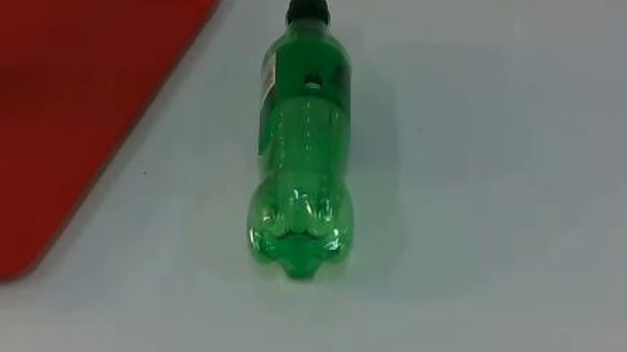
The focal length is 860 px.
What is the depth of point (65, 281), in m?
0.514
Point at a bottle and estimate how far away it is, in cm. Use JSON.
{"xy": [300, 215], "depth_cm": 47.5}
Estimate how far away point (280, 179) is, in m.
0.489
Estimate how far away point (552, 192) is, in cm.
54.3
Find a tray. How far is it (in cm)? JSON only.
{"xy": [67, 16], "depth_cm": 68.9}
